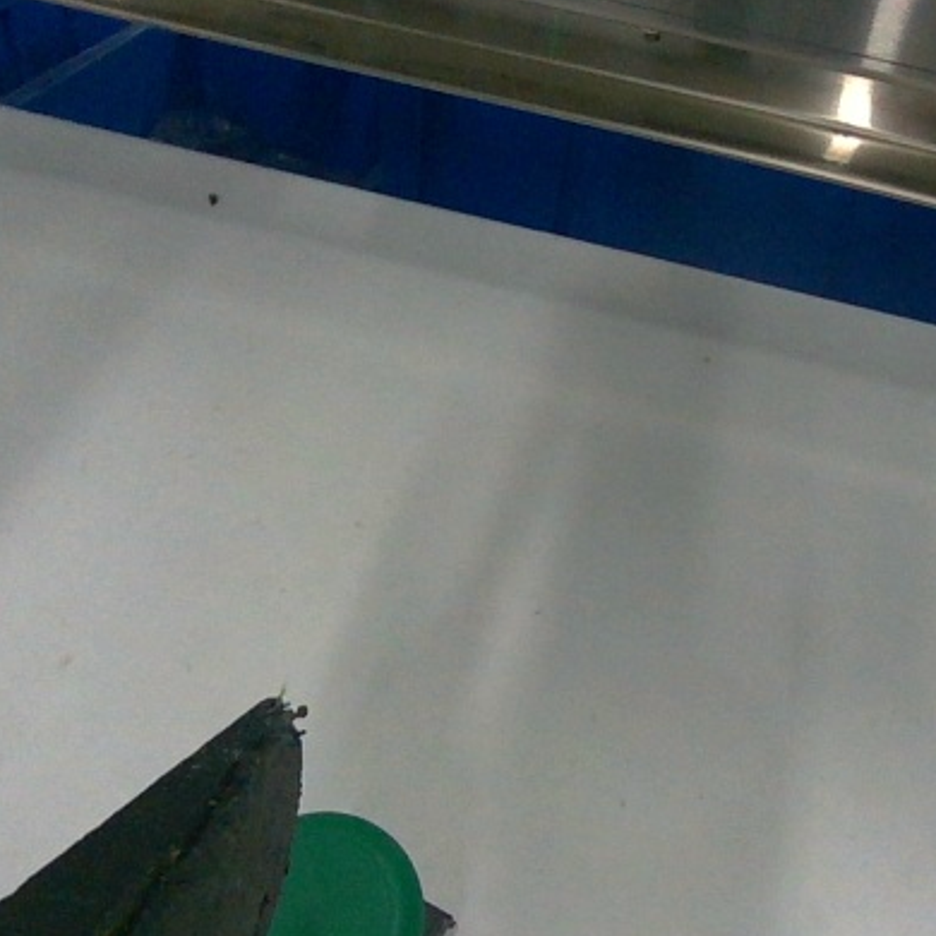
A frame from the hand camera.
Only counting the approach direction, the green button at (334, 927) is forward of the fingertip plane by 2.8 centimetres.
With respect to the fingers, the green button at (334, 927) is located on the left.
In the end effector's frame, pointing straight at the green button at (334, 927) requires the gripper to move down.
